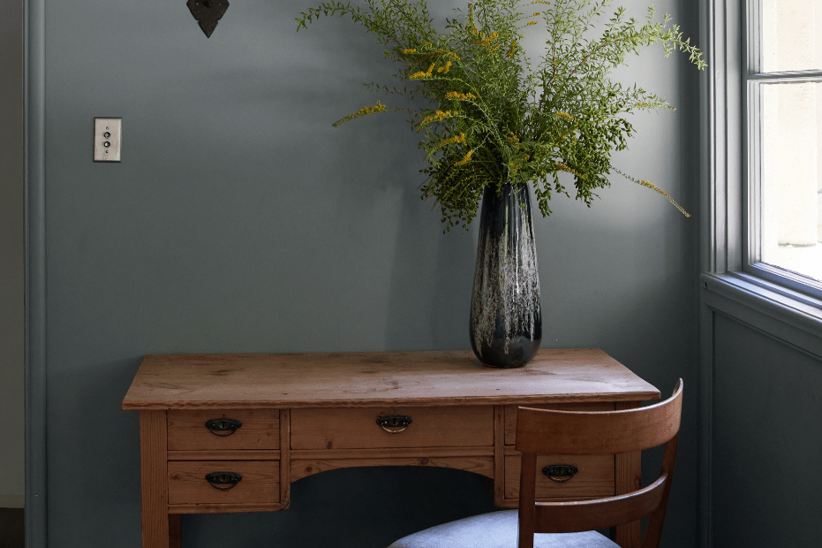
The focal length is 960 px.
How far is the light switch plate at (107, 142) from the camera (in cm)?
249.0
